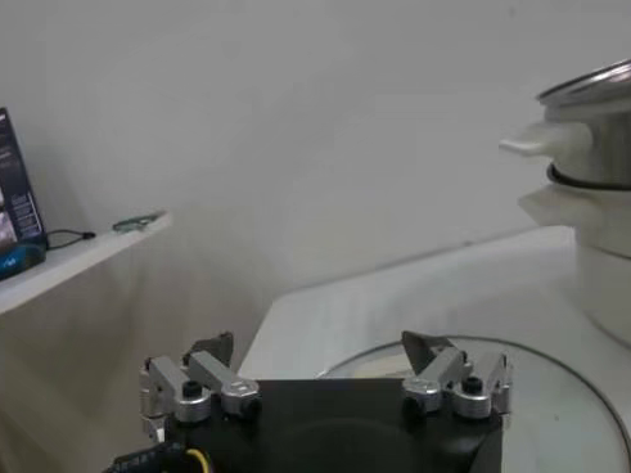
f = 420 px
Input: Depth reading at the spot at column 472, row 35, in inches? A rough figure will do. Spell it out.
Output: twenty-five inches
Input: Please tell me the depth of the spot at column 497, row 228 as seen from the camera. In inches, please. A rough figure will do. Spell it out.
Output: twenty-eight inches
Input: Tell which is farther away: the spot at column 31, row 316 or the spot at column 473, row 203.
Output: the spot at column 31, row 316
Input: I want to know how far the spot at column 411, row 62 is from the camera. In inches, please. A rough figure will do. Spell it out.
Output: twenty-six inches
